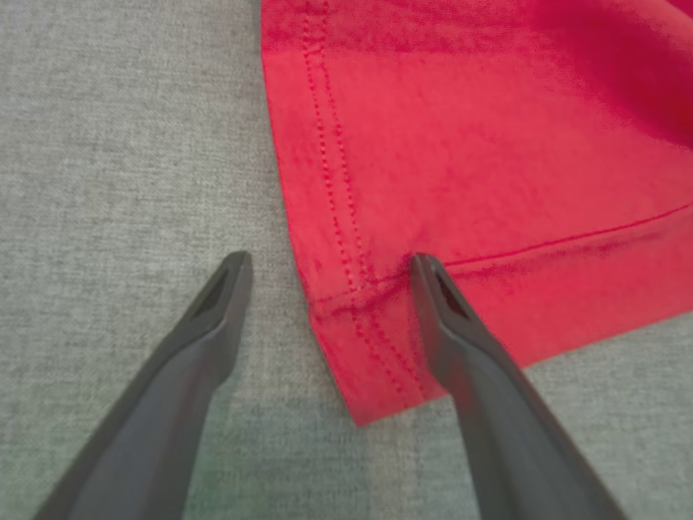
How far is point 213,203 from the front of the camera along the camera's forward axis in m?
0.107

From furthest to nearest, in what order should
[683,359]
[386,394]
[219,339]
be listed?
[683,359] → [386,394] → [219,339]

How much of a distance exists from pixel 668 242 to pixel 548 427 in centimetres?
10.1

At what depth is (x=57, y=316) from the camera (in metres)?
0.092

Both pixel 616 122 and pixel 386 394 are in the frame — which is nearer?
pixel 386 394

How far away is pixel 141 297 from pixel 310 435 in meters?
0.053

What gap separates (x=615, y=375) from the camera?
11.6cm

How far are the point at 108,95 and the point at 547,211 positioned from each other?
0.136m

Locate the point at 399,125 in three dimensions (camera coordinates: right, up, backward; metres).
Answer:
(0.016, 0.041, -0.119)

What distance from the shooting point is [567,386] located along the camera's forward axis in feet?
0.368

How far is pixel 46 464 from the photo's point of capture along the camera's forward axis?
3.31 inches

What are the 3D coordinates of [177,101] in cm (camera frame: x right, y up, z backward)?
(-5.1, 4.8, -11.5)

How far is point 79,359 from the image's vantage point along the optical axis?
3.56 inches

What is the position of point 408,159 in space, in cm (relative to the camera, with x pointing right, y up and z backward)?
(1.8, 3.0, -11.7)

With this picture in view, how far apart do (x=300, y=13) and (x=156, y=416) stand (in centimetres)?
11.1

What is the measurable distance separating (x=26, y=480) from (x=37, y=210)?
65 millimetres

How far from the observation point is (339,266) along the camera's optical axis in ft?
0.344

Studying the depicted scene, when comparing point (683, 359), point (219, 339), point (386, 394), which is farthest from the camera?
point (683, 359)

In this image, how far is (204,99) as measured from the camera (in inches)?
4.62

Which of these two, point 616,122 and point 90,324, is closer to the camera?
point 90,324

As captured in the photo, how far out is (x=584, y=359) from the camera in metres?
0.115

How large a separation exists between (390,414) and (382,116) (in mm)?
83
